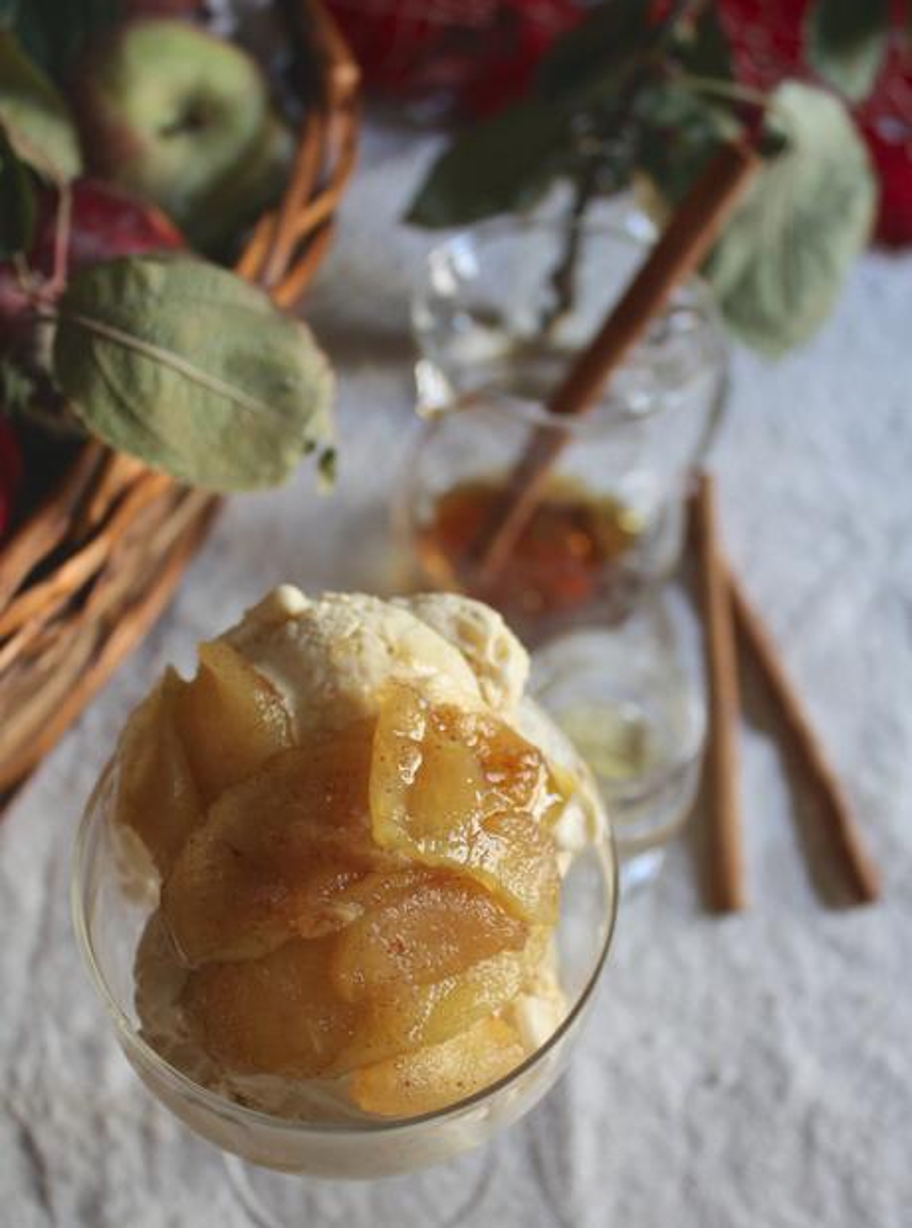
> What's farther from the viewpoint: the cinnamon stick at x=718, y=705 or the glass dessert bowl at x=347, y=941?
The cinnamon stick
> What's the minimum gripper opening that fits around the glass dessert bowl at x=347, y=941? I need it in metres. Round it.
Approximately 0.10 metres
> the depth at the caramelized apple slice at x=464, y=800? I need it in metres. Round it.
Approximately 0.44 metres
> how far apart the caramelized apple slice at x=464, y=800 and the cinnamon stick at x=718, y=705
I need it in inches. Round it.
Approximately 6 inches
